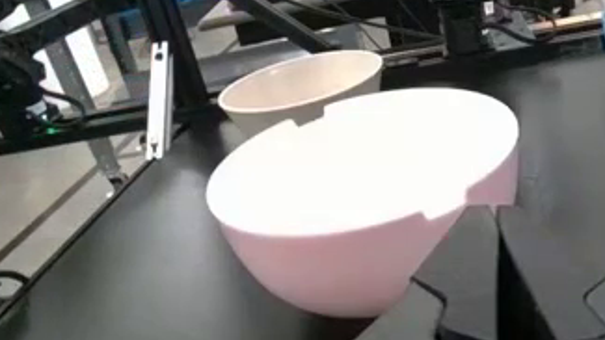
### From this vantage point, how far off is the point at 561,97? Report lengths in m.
0.634 m

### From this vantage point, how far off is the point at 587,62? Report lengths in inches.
28.3 in

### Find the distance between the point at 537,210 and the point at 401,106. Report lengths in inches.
5.4 in

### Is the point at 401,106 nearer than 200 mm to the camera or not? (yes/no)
no

